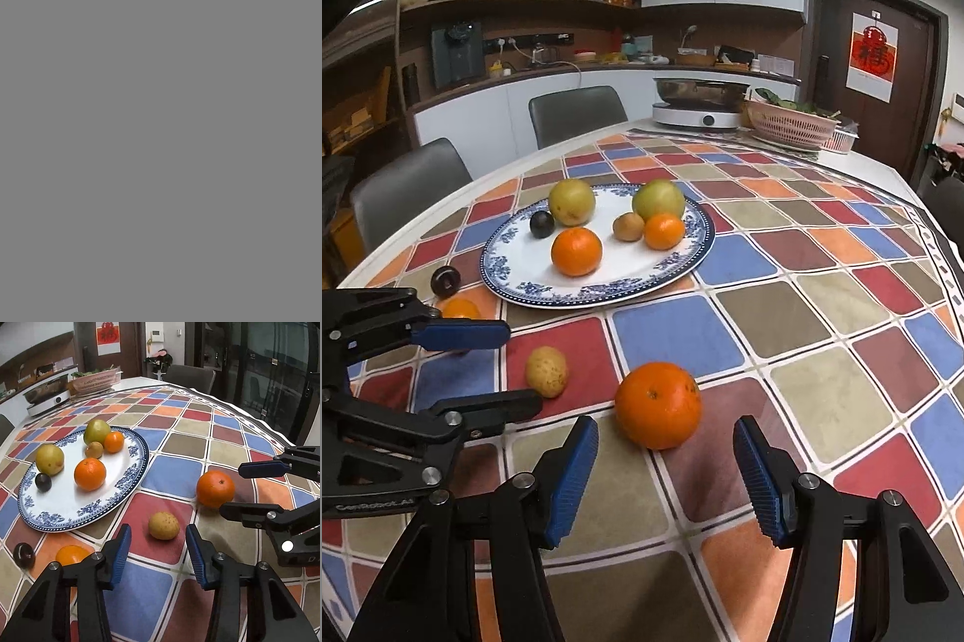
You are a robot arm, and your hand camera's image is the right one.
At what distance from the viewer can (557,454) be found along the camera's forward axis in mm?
93

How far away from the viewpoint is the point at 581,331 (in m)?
0.20

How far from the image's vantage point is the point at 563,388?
16.8 cm

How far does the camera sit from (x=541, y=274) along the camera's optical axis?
23.9cm

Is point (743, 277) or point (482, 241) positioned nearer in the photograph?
point (743, 277)

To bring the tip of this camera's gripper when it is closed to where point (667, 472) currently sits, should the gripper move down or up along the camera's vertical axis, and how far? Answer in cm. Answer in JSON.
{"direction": "down", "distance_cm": 2.7}

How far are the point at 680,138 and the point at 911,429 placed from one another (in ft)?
2.21

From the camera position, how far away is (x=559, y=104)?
0.75m

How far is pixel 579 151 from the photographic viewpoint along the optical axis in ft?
1.75

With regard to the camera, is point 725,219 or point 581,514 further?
point 725,219

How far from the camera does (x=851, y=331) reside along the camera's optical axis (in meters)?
0.19

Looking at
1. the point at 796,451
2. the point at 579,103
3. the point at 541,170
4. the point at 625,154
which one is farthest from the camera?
the point at 579,103

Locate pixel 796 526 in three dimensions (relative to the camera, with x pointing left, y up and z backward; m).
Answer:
(-0.040, -0.054, -0.060)

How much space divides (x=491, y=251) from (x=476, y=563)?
25.1cm

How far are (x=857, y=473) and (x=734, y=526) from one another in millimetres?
75

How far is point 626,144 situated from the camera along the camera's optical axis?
0.56 m

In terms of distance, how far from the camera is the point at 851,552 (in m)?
0.09

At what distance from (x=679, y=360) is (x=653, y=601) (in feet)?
0.43

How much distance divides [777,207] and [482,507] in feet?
1.27

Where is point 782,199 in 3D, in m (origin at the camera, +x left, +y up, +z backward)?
(-0.180, 0.163, -0.349)

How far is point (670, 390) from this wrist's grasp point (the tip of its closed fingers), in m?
0.01

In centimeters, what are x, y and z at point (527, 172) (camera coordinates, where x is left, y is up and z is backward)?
(21.1, 26.8, -47.2)

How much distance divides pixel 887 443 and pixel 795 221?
0.26 meters

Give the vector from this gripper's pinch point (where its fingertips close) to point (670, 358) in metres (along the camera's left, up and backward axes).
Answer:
(-0.006, 0.022, -0.053)

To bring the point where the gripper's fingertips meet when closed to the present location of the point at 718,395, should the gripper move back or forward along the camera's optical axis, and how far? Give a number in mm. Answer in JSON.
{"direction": "forward", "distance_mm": 34}

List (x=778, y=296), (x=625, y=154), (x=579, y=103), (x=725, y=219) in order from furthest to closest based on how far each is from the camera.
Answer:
(x=579, y=103) > (x=625, y=154) > (x=725, y=219) > (x=778, y=296)

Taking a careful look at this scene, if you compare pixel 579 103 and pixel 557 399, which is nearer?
pixel 557 399
